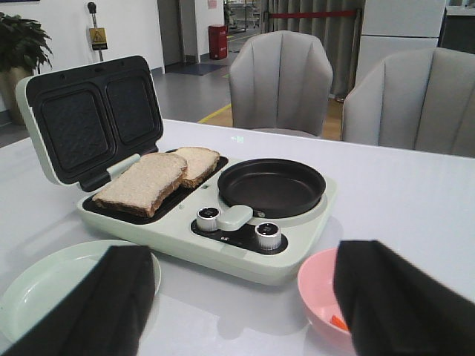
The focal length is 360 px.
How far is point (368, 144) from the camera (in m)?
1.277
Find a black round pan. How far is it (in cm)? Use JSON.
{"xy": [272, 186], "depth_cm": 59.0}
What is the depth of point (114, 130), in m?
0.636
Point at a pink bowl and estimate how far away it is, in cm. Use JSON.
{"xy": [318, 288], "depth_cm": 42.3}
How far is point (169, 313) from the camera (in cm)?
43.2
